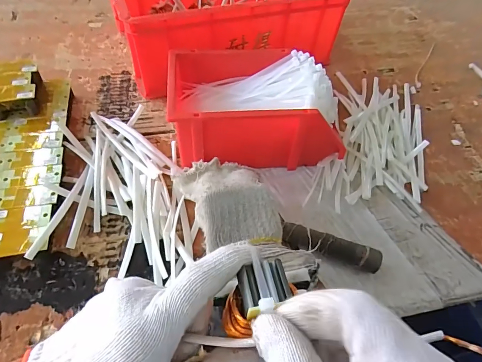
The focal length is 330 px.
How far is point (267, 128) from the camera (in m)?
0.440
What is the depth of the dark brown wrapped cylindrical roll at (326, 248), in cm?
41.3
